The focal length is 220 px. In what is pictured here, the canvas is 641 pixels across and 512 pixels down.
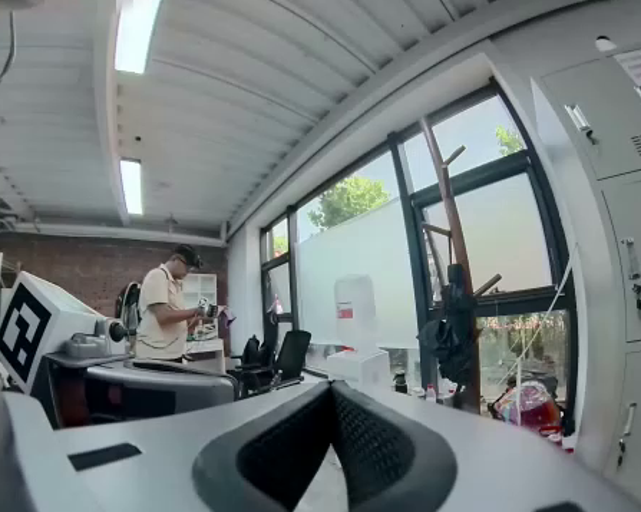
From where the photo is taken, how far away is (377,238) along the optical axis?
1.81 m

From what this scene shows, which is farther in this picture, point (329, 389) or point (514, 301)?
point (514, 301)

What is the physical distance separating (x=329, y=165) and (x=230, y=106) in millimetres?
1067

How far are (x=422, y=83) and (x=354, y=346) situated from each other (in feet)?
6.01

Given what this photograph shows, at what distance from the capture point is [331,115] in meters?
1.77

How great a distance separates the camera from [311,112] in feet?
5.91

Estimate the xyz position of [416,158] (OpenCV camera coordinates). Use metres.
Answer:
(0.780, -0.818, 1.618)

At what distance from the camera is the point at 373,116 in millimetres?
1546

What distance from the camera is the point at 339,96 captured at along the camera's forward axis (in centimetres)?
164.2

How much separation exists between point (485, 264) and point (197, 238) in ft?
13.13

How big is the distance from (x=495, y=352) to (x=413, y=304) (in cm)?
65.0

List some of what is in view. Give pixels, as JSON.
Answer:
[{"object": "red brick wall", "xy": [50, 256]}]

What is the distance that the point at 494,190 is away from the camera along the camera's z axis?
3.775 feet

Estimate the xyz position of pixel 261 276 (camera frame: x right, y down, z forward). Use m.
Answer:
(-0.928, 0.310, 3.356)

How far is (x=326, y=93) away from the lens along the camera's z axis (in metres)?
1.61

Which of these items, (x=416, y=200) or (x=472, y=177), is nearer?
(x=472, y=177)

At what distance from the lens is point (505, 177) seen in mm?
1072

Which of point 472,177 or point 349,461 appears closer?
point 349,461
